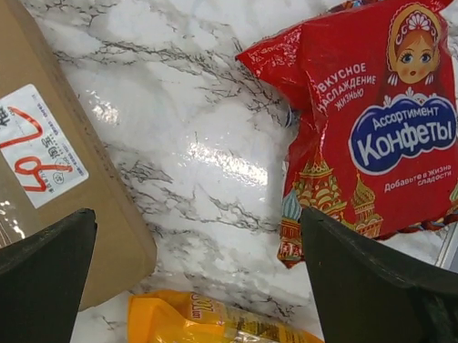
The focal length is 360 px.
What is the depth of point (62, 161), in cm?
24.4
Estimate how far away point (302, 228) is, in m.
0.144
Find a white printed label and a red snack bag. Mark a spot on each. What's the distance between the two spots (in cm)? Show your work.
White printed label: at (45, 164), depth ≈ 24.2 cm
Red snack bag: at (365, 68), depth ≈ 29.7 cm
Difference in the image plane ≈ 25.5 cm
Depth difference = 29.7 - 24.2 = 5.5 cm
Distance = √(difference in the image plane² + depth difference²) = √(25.5² + 5.5²) = 26.1 cm
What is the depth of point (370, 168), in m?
0.314
